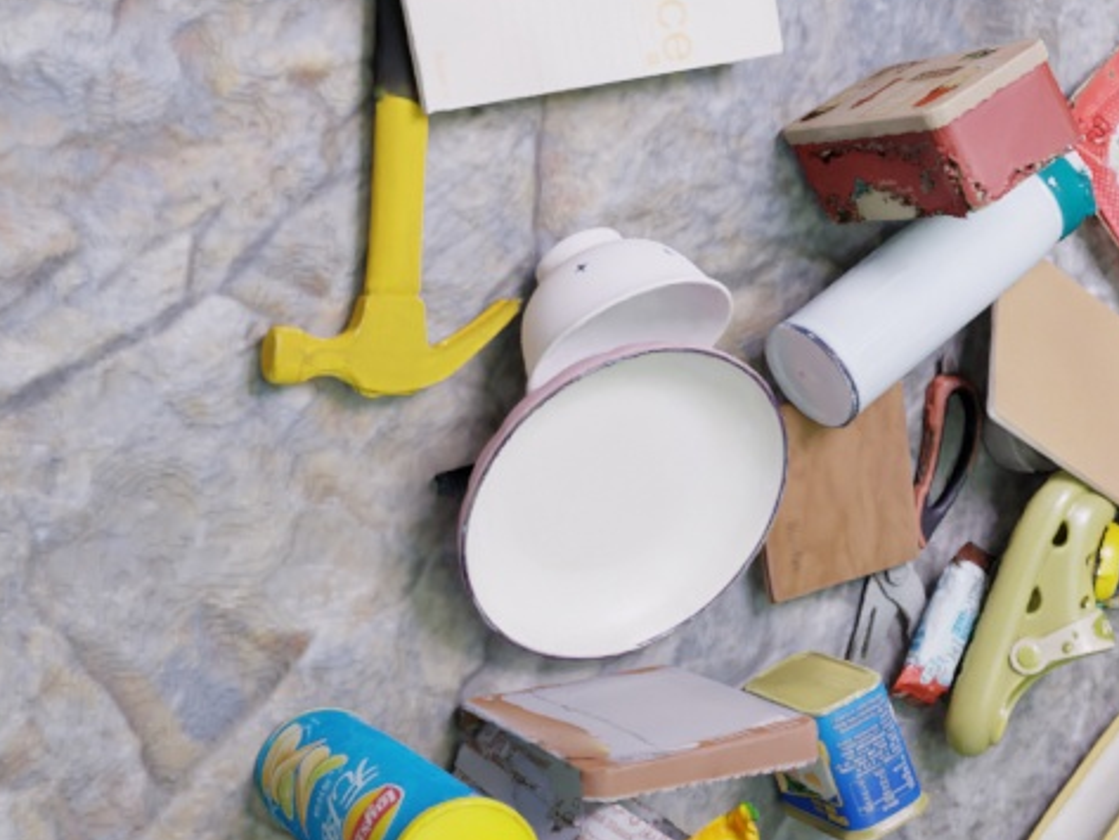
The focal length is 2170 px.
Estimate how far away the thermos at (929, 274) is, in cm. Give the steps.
Edge pixels: (784, 397), (1082, 160)
Real size parallel to the image plane ≈ 21.6 cm
Size in the image = √((1082 - 784)² + (397 - 160)²) = 381 px
Distance = focal length · real size / size in the image = 2170 · 21.6 / 381 = 123.0 cm
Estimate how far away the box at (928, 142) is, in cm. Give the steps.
Edge pixels: (808, 188), (1060, 87)
Real size parallel to the image plane ≈ 14.6 cm
Size in the image = √((1060 - 808)² + (188 - 87)²) = 271 px
Distance = focal length · real size / size in the image = 2170 · 14.6 / 271 = 116.9 cm
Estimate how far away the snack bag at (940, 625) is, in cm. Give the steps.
Edge pixels: (977, 546), (914, 705)
Real size parallel to the image plane ≈ 10.1 cm
Size in the image = √((977 - 914)² + (705 - 546)²) = 171 px
Distance = focal length · real size / size in the image = 2170 · 10.1 / 171 = 128.2 cm
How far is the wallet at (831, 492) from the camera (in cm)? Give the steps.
Edge pixels: (782, 405), (782, 603)
Real size parallel to the image plane ≈ 11.3 cm
Size in the image = 603 - 405 = 198 px
Distance = focal length · real size / size in the image = 2170 · 11.3 / 198 = 123.8 cm
